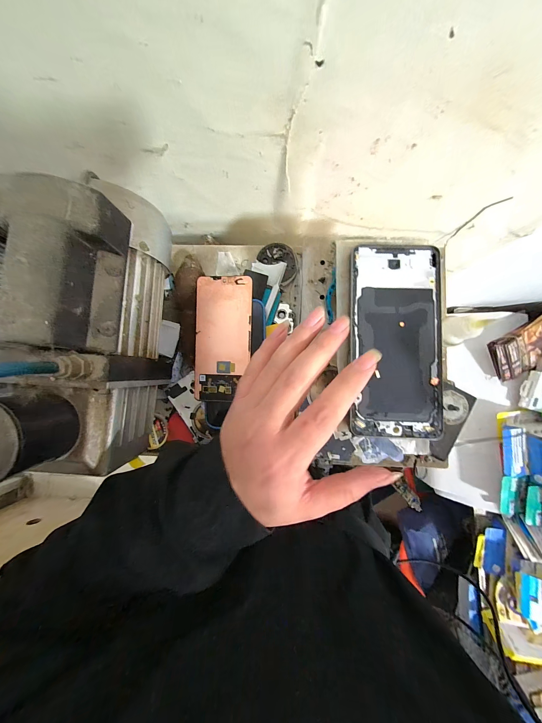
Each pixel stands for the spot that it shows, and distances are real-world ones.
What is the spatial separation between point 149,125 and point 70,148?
0.110m

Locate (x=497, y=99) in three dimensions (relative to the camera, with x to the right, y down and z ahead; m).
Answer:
(0.206, -0.238, 0.222)

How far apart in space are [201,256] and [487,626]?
1.196 metres

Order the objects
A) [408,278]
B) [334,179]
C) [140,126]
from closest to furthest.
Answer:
[408,278] → [140,126] → [334,179]

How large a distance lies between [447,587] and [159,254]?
124.6 centimetres

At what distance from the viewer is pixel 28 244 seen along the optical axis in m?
0.179

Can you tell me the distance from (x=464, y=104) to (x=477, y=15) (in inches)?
2.51

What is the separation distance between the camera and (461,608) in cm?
76.5

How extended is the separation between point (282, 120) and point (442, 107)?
0.150 meters

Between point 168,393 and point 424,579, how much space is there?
3.740ft

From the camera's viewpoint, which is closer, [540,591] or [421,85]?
[421,85]

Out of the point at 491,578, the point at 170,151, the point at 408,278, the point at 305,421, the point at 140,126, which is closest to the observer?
the point at 305,421

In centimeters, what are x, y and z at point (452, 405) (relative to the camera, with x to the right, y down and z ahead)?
(22.4, 5.4, 30.1)

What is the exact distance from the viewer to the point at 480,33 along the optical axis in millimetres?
180

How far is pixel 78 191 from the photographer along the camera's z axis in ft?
0.612

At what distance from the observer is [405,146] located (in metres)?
0.266

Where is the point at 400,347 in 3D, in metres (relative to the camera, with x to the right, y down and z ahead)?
(0.108, -0.011, 0.204)

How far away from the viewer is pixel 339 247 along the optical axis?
21.9 centimetres

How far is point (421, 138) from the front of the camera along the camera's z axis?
256mm

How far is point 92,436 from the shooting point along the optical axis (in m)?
0.208

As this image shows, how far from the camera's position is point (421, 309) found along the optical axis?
204 millimetres

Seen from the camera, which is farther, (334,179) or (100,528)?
(334,179)

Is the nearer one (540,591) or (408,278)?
(408,278)
